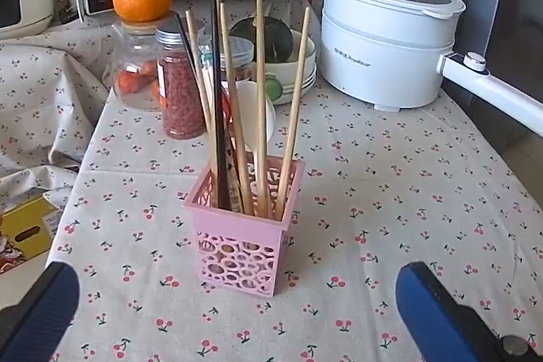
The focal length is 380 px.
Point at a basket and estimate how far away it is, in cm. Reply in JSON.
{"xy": [237, 248], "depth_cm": 28.4}
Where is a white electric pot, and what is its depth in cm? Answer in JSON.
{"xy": [387, 45], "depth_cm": 48.1}
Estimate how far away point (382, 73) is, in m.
0.510
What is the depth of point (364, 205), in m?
0.404
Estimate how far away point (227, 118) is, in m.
0.303
